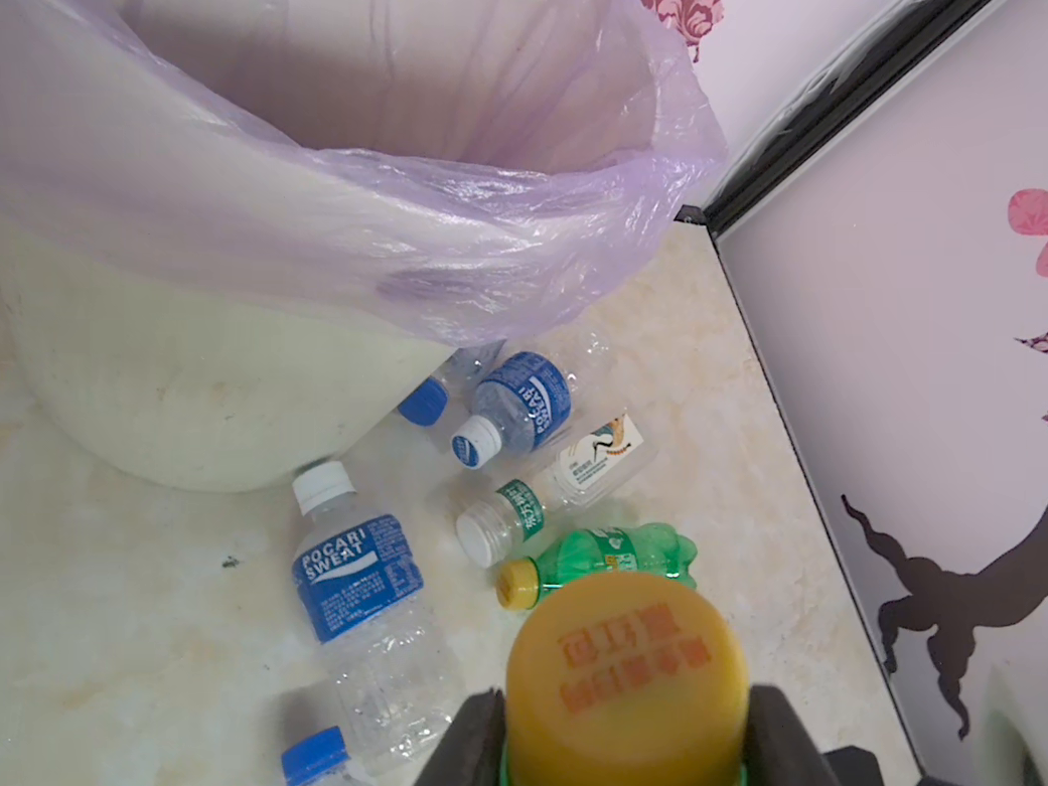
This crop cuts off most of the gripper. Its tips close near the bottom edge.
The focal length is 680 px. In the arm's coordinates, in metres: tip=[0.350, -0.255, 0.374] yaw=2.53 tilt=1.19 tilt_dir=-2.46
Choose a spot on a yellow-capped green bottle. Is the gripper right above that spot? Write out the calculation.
Yellow-capped green bottle: at (623, 785)
Where the gripper would land: (612, 737)
Offset right in the picture ≈ -0.011 m
Offset up in the picture ≈ -0.007 m
Picture right, in the arm's axes = (cos(yaw), sin(yaw)) = (cos(2.53), sin(2.53)) = (-0.819, 0.574)
Picture up, in the arm's axes = (-sin(yaw), cos(yaw)) = (-0.574, -0.819)
Move = offset right × picture right + offset up × picture up = -0.011 × (-0.819, 0.574) + (-0.007) × (-0.574, -0.819) = (0.013, -0.001) m
Target = tip + move = (0.350, -0.255) + (0.013, -0.001) = (0.363, -0.256) m
Distance to move = √(0.013² + (-0.001)²) = 0.013 m
Lined up (within 0.02 m)? 0.013 < 0.02, so yes
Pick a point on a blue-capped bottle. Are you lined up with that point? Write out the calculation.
Blue-capped bottle: at (522, 399)
Where the gripper would land: (612, 737)
Offset right in the picture ≈ 0.125 m, after correcting for the viewing angle (in raw pixels, the point is left of the landing spot)
Offset up in the picture ≈ 0.250 m
Picture right, in the arm's axes = (cos(yaw), sin(yaw)) = (cos(2.53), sin(2.53)) = (-0.819, 0.574)
Picture up, in the arm's axes = (-sin(yaw), cos(yaw)) = (-0.574, -0.819)
Move = offset right × picture right + offset up × picture up = 0.125 × (-0.819, 0.574) + 0.250 × (-0.574, -0.819) = (-0.246, -0.133) m
Target = tip + move = (0.350, -0.255) + (-0.246, -0.133) = (0.104, -0.388) m
Distance to move = √((-0.246)² + (-0.133)²) = 0.280 m
Lined up (within 0.02 m)? 0.280 ≥ 0.02, so no
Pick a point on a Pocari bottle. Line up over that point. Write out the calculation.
Pocari bottle: at (355, 571)
Where the gripper would land: (612, 737)
Offset right in the picture ≈ 0.035 m, after correcting for the viewing angle (in raw pixels, the point is left of the landing spot)
Offset up in the picture ≈ 0.116 m
Picture right, in the arm's axes = (cos(yaw), sin(yaw)) = (cos(2.53), sin(2.53)) = (-0.819, 0.574)
Picture up, in the arm's axes = (-sin(yaw), cos(yaw)) = (-0.574, -0.819)
Move = offset right × picture right + offset up × picture up = 0.035 × (-0.819, 0.574) + 0.116 × (-0.574, -0.819) = (-0.095, -0.075) m
Target = tip + move = (0.350, -0.255) + (-0.095, -0.075) = (0.255, -0.330) m
Distance to move = √((-0.095)² + (-0.075)²) = 0.121 m
Lined up to begin with (within 0.02 m)? 0.121 ≥ 0.02, so no
